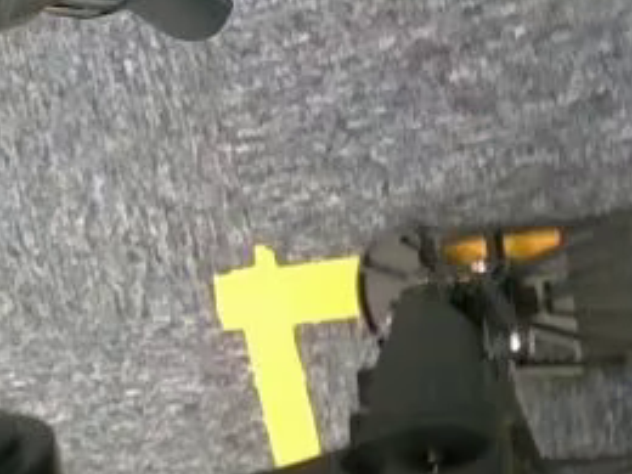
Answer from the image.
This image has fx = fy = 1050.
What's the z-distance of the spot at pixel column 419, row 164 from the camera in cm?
21.4

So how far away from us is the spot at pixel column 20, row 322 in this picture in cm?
28.8

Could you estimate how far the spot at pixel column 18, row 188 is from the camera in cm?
27.6

